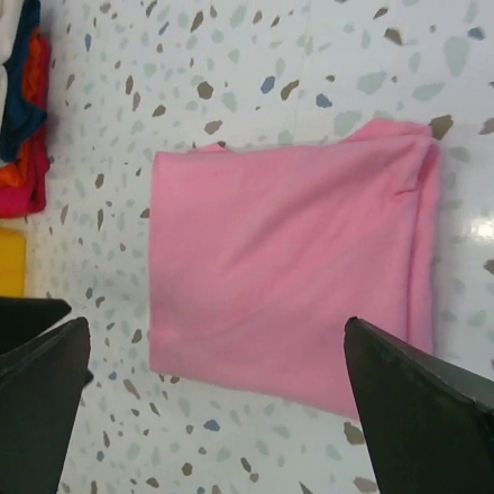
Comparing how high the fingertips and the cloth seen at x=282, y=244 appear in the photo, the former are lower.
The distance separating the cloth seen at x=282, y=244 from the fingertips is 224 millimeters.
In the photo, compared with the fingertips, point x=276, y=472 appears lower.
